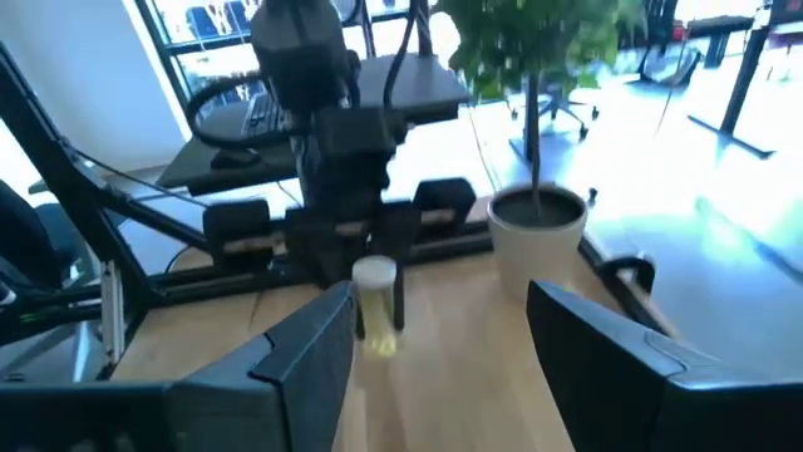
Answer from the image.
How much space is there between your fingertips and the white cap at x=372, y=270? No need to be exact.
Roughly 17 cm.

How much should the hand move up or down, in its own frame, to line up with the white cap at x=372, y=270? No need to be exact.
Down by 7 cm.

